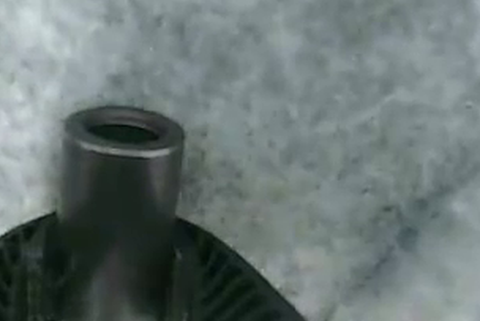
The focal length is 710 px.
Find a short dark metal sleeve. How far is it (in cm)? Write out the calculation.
Location: (117, 193)
Edges: (58, 224), (173, 230)
Size in pixels = √((173 - 58)² + (230 - 224)²) = 115 px
True size ≈ 1.7 cm
Depth = focal length × true size / size in pixels = 710 × 1.7 / 115 = 10.5 cm
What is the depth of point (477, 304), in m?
0.13
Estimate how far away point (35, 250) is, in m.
0.11
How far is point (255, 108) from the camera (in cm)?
11.5
